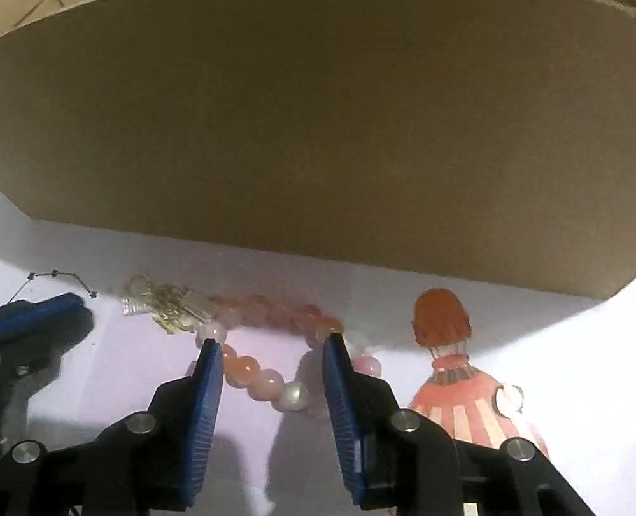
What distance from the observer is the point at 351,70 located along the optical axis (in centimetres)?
6.7

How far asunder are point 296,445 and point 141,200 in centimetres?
10.4

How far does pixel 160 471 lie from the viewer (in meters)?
0.06

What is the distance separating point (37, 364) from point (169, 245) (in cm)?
7.7

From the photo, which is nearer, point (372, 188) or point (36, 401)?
point (372, 188)

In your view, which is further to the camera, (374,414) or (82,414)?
(82,414)

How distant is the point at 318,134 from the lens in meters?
0.09

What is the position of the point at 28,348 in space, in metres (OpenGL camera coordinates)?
(-0.104, -0.034, -0.112)

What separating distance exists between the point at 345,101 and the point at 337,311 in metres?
0.08

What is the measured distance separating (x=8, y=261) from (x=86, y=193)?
8.8 cm

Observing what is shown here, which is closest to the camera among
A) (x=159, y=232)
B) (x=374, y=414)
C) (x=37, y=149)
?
(x=374, y=414)

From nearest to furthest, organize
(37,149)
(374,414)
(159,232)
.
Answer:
(374,414), (37,149), (159,232)

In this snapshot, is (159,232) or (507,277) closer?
(507,277)

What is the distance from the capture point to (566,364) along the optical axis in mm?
121

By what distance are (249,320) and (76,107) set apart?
9.5 centimetres

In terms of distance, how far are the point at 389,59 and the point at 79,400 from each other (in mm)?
160

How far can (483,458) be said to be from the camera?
7.0cm

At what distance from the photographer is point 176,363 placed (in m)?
0.14

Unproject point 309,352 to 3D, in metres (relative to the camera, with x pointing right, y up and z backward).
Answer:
(-0.003, -0.033, -0.135)

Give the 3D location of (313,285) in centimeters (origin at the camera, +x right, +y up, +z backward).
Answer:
(-0.2, -1.0, -14.7)

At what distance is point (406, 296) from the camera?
141 millimetres

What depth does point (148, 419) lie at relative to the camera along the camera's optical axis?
0.246 feet

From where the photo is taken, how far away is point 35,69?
2.89 inches
